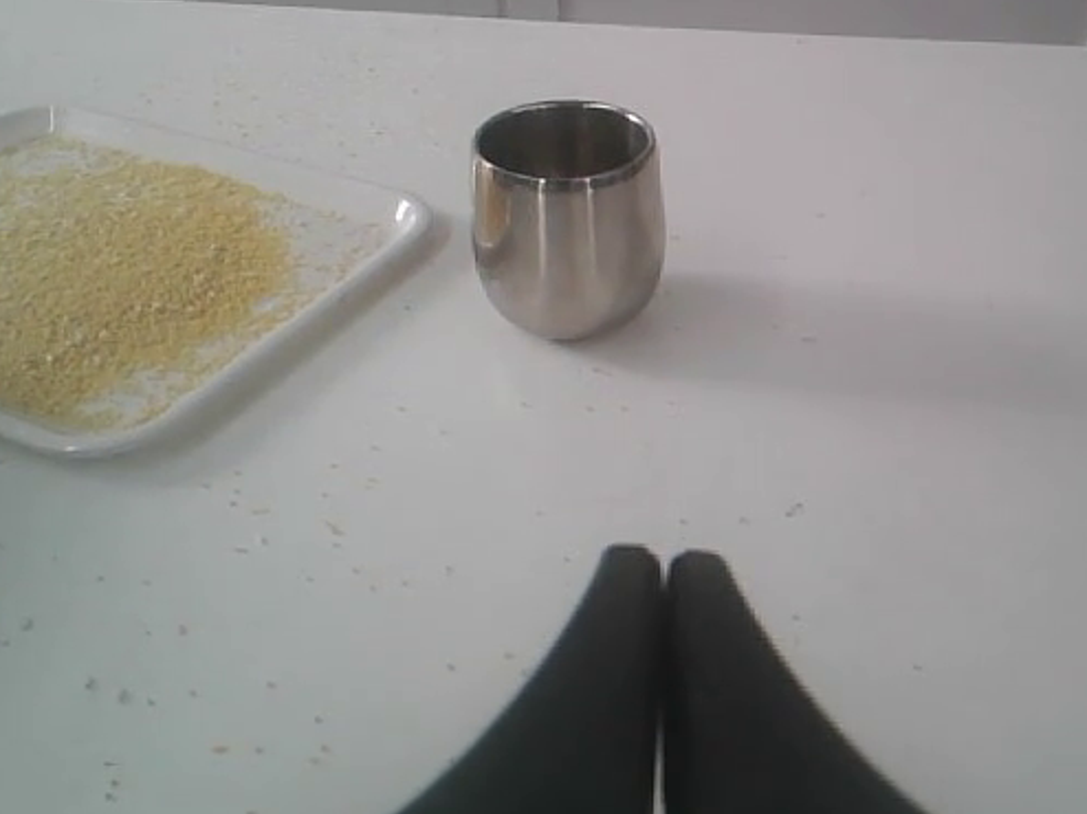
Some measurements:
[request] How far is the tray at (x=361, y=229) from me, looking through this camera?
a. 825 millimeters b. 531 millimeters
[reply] b. 531 millimeters
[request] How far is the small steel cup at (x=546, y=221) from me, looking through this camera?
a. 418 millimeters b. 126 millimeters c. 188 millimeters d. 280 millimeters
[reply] a. 418 millimeters
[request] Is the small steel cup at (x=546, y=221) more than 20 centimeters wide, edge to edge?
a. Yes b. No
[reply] b. No
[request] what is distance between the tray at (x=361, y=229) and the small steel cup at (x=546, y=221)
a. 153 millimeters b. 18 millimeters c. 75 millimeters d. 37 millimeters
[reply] a. 153 millimeters
